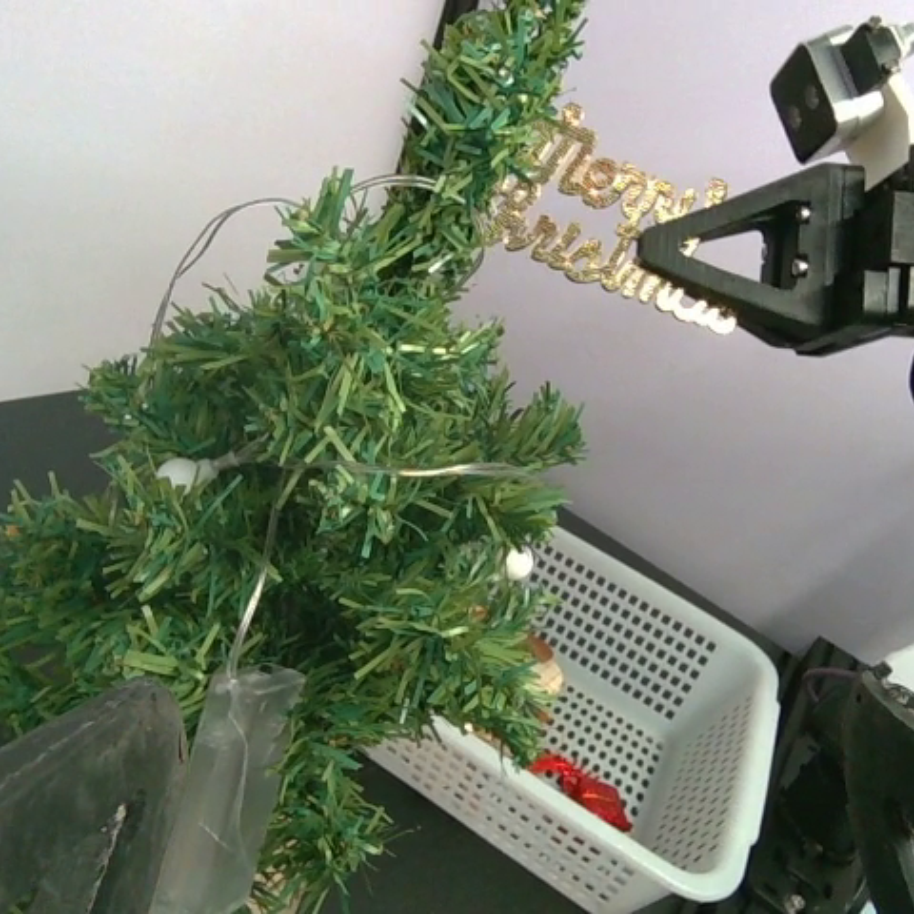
Right or left: which way to slide the gripper toward the ornament seen at <187, 471>?
left

What's the along-axis gap between the gripper tips and the gold script sign seen at <562, 157> in cm? Number only.
26.1

Estimate the left/right move needed to align the gripper with the tree seen at <347, 366>. Report lengths in cm.
left 4.6

Give the vertical distance between the gripper's pointing direction and the tree seen at <347, 366> in the hand-mounted camera view. Report lengths in cm.
up 0.9

